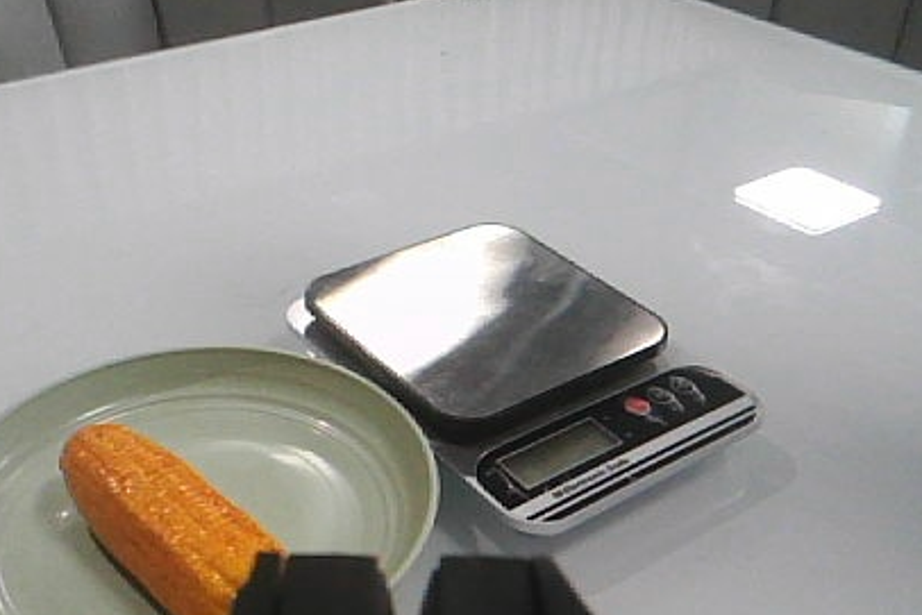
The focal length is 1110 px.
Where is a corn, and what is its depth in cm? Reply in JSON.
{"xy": [155, 514], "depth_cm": 40.7}
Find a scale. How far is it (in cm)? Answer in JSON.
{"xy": [532, 373], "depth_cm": 49.7}
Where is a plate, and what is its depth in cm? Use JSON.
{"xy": [291, 434], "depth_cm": 50.1}
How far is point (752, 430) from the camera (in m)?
0.496
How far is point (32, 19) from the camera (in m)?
1.116
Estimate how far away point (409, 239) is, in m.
0.679
